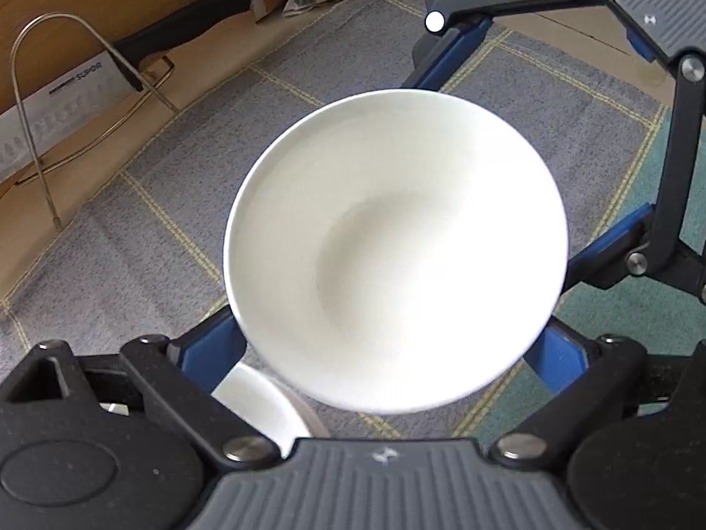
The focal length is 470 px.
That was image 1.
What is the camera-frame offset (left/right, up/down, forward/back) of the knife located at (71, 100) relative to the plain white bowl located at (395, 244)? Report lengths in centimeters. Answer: 23.6 cm to the left, 9.0 cm up, 11.2 cm forward.
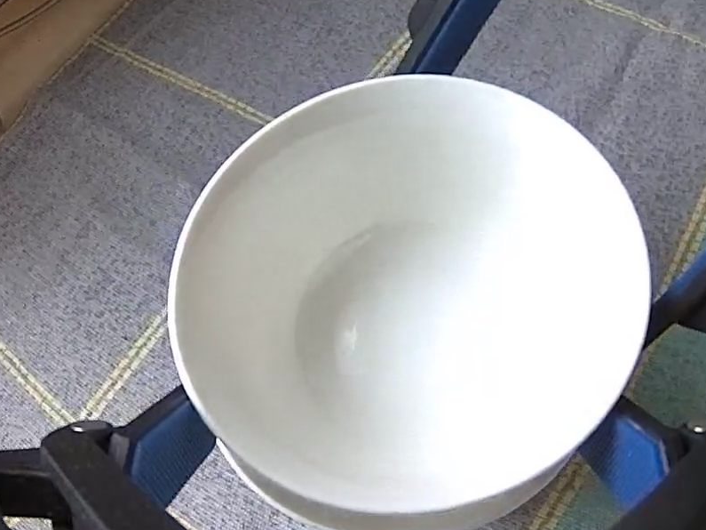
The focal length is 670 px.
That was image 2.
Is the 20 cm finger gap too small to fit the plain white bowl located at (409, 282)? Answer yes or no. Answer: No.
